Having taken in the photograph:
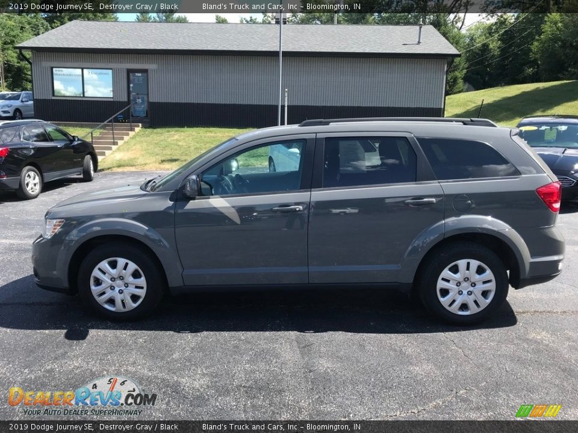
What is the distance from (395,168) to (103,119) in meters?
21.4

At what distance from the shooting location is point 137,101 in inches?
925

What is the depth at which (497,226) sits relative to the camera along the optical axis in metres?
4.39

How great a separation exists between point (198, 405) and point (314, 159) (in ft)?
7.39

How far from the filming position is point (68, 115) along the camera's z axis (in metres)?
23.5

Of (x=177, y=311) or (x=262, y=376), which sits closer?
(x=262, y=376)

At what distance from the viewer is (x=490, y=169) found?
4.52 metres

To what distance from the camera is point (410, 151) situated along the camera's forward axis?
456cm

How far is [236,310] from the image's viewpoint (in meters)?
4.94

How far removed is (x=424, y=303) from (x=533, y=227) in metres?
1.13

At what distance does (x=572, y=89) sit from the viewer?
1341 inches

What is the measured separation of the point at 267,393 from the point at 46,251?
8.03ft

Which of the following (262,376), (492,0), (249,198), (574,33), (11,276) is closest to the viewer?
(262,376)

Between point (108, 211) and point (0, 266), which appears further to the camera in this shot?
point (0, 266)

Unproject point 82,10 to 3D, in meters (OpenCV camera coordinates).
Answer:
(-18.73, -18.73, 47.06)

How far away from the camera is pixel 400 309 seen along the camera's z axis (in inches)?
196

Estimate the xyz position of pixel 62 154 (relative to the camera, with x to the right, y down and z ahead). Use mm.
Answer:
(-5260, -1436, 12055)

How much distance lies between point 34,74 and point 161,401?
23.6 metres

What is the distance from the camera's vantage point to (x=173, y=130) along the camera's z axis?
71.7 ft

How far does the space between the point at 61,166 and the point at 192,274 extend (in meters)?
8.90

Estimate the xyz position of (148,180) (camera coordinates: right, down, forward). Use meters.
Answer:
(-1.47, -0.38, 5.40)

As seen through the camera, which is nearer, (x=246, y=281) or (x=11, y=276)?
(x=246, y=281)

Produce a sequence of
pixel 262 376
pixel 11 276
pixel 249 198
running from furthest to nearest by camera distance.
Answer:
1. pixel 11 276
2. pixel 249 198
3. pixel 262 376
